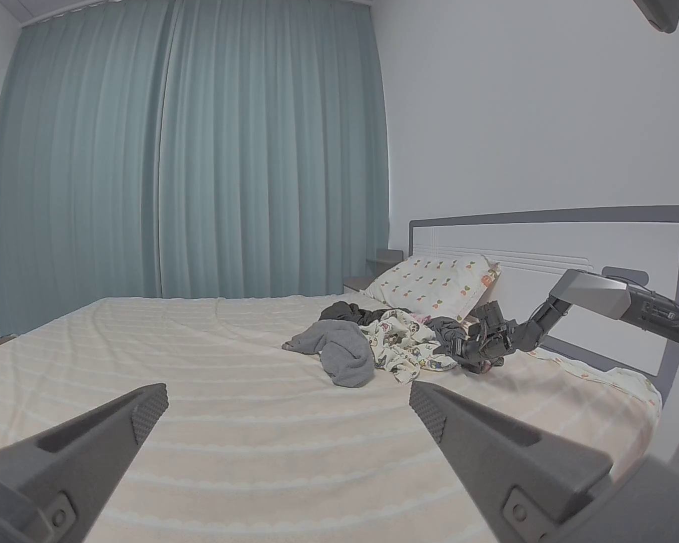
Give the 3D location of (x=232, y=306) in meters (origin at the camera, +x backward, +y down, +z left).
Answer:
(-1.236, 0.182, 0.538)

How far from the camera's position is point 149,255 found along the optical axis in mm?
1394

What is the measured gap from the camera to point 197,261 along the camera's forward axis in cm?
153.2

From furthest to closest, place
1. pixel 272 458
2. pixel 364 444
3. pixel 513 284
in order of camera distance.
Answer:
pixel 513 284
pixel 364 444
pixel 272 458

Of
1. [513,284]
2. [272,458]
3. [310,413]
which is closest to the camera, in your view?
[272,458]

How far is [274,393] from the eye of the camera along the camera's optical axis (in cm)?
55.1

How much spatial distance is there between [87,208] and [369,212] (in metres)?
2.066

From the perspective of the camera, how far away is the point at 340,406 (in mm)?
522

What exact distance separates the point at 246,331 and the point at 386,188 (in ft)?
5.020

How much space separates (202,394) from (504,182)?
1.299 meters

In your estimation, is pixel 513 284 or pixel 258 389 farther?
pixel 513 284

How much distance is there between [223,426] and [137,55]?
235.4cm

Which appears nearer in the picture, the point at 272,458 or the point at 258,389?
the point at 272,458

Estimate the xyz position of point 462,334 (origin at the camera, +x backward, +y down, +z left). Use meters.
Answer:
(-0.757, 0.189, -0.374)

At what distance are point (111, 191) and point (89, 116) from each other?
0.634 m

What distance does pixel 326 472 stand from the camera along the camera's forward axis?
352mm

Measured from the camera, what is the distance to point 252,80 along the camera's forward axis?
1488 millimetres

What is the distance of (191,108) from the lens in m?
1.366

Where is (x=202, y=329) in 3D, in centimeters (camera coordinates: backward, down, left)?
(-88.3, 22.7, 51.2)

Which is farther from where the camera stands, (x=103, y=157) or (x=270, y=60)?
(x=270, y=60)

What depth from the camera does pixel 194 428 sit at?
1.294 ft

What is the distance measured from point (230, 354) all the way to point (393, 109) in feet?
6.385

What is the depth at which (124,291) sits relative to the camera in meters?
1.363
